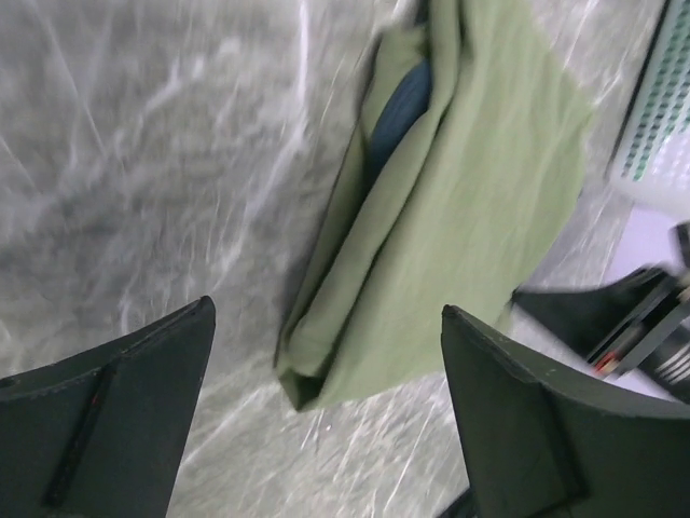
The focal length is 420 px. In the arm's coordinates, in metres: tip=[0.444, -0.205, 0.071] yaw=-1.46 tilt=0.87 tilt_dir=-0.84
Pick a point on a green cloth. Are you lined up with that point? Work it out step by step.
Green cloth: at (472, 196)
Spot straight below the gripper: (242, 263)
Gap right in the image ≈ 0.129 m
Gap up in the image ≈ 0.014 m
Image right, in the arm's axes = (cos(yaw), sin(yaw)) = (cos(-1.46), sin(-1.46)) = (0.111, -0.994)
Image up, in the arm's axes = (-sin(yaw), cos(yaw)) = (0.994, 0.111)
Move = gap right × image right + gap up × image up = 0.129 × (0.111, -0.994) + 0.014 × (0.994, 0.111) = (0.028, -0.127) m
Target = tip + move = (0.444, -0.205) + (0.028, -0.127) = (0.472, -0.332) m
Length of the move = √(0.028² + (-0.127)²) = 0.130 m
Lined up (within 0.02 m)? 0.130 ≥ 0.02, so no
